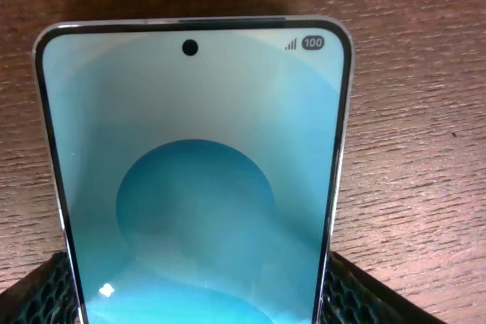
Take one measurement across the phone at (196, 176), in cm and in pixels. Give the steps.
Real size ≈ 7.0 cm
Opposite edges: (54, 176), (338, 176)
Size in the image = 338 − 54 = 284 px
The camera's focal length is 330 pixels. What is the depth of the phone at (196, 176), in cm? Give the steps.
Depth = focal length × real size / size in the image = 330 × 7.0 / 284 = 8.1 cm
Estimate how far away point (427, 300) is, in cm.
12.2
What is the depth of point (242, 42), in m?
0.071
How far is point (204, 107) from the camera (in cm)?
7.5
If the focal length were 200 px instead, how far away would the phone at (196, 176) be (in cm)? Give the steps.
Depth = focal length × real size / size in the image = 200 × 7.0 / 284 = 4.9 cm
